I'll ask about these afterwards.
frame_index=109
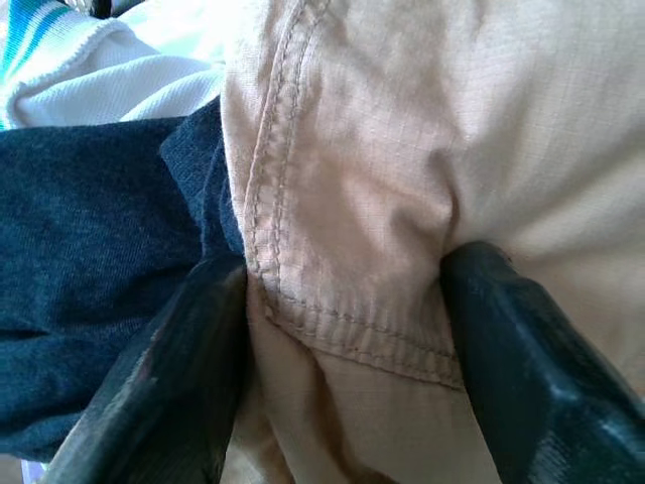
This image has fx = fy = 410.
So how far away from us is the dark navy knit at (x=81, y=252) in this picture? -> around 0.087 meters
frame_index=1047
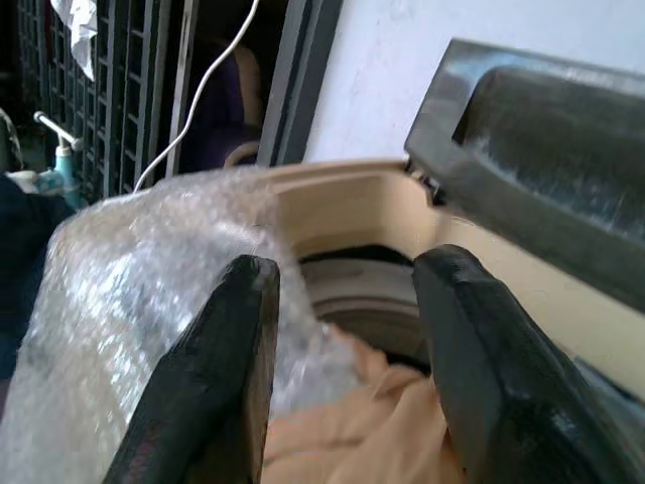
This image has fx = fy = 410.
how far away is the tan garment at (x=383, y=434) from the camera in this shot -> around 0.147 meters
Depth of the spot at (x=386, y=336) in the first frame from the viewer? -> around 0.083 meters
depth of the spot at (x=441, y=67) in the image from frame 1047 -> around 0.472 meters
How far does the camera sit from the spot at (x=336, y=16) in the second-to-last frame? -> around 0.086 meters
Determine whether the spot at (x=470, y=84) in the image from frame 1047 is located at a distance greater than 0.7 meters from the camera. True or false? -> false
